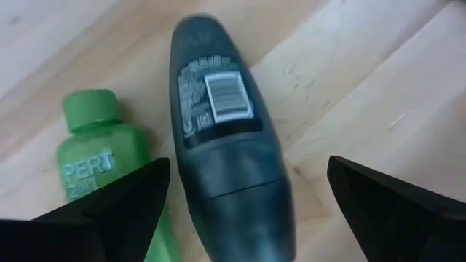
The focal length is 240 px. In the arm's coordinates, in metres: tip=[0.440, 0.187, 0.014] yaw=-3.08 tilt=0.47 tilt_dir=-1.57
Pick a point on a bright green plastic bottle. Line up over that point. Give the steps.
Bright green plastic bottle: at (95, 157)
Spot straight below the gripper: (254, 170)
Offset right in the image ≈ -0.067 m
Offset up in the image ≈ 0.005 m
Image right, in the arm's axes = (cos(yaw), sin(yaw)) = (cos(-3.08), sin(-3.08)) = (-0.998, -0.062)
Image up, in the arm's axes = (-sin(yaw), cos(yaw)) = (0.062, -0.998)
Move = offset right * image right + offset up * image up = -0.067 * (-0.998, -0.062) + 0.005 * (0.062, -0.998) = (0.067, -0.001) m
Target = tip + move = (0.440, 0.187) + (0.067, -0.001) = (0.507, 0.186) m
Length of the move = sqrt(0.067^2 + (-0.001)^2) = 0.067 m
Lined up before the move (within 0.02 m)? 0.067 >= 0.02, so no
